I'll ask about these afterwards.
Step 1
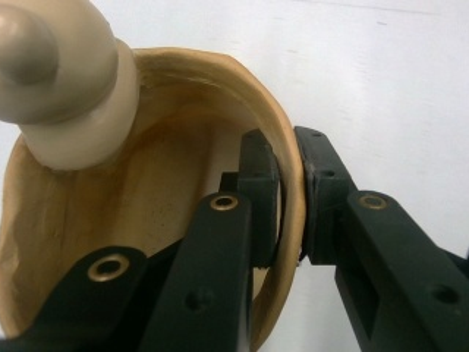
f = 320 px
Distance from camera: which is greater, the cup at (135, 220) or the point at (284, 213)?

cup at (135, 220)

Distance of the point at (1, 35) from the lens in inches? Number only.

2.6

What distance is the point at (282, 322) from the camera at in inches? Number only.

5.3

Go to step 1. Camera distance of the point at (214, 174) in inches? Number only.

5.6

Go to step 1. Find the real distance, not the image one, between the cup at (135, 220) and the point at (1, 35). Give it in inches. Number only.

3.4

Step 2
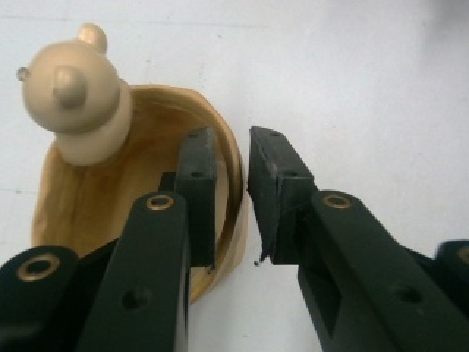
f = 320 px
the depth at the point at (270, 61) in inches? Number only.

7.6

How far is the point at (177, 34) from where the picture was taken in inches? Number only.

7.9

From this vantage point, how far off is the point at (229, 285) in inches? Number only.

6.3

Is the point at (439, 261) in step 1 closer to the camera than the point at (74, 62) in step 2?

yes

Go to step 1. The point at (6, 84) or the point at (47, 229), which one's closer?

point at (6, 84)

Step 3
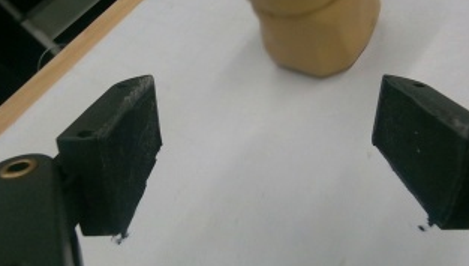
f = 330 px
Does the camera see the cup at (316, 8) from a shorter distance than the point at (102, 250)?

yes

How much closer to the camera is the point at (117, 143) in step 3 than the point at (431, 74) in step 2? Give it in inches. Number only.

4.2

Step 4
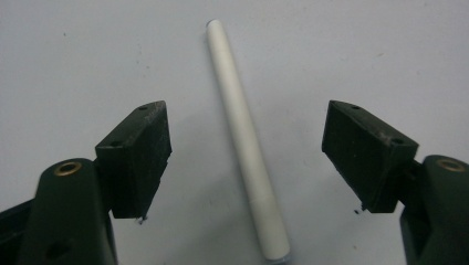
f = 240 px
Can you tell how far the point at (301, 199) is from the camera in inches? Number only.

4.7

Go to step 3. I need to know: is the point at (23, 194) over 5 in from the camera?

no

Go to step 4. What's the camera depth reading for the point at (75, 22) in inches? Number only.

7.1

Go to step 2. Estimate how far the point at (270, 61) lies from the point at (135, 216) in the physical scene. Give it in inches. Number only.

6.0

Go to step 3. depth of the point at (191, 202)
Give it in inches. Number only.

8.0

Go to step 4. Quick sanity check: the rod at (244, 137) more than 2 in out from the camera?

yes

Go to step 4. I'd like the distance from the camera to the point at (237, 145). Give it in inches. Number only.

5.2

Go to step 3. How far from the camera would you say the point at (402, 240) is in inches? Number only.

5.9

